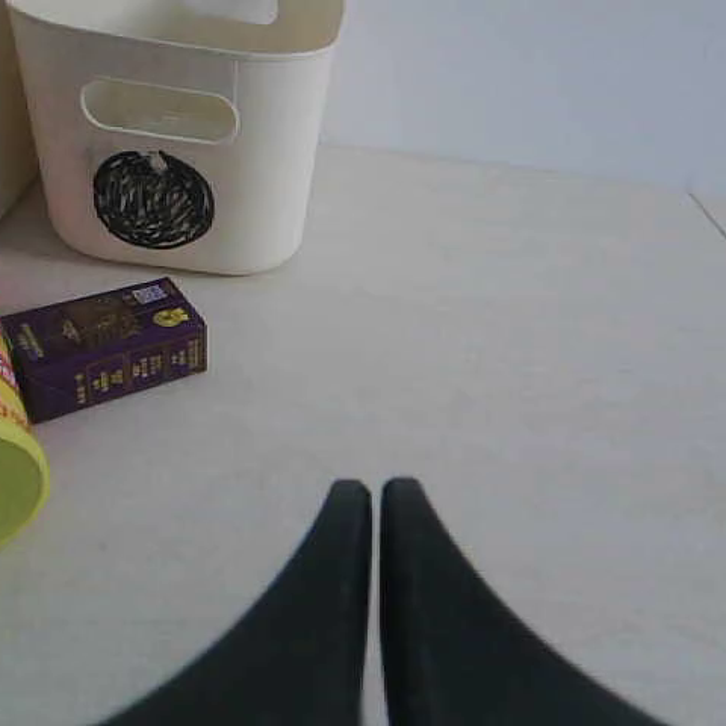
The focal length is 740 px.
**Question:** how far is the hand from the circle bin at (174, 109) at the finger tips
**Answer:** Approx. 36.4 cm

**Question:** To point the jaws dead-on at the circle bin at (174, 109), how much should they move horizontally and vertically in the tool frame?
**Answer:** Left 11.5 cm; up 4.1 cm

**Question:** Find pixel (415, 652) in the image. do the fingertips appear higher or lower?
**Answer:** Higher

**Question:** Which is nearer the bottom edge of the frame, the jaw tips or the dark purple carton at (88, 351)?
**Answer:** The jaw tips

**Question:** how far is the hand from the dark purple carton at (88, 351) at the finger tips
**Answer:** Approx. 26.6 cm

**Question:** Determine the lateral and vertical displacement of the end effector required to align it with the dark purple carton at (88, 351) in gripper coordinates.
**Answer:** Left 13.5 cm; down 5.8 cm

